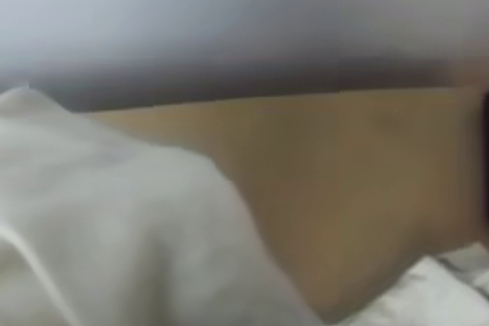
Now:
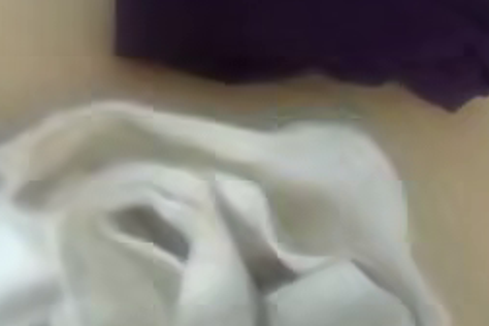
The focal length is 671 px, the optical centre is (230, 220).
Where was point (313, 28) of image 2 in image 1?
out of view
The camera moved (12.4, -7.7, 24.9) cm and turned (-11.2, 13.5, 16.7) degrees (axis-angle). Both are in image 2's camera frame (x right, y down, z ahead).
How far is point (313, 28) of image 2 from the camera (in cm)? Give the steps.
Same point in image 1: out of view, so can't triangulate
Depth by eye ≈ 38.1 cm
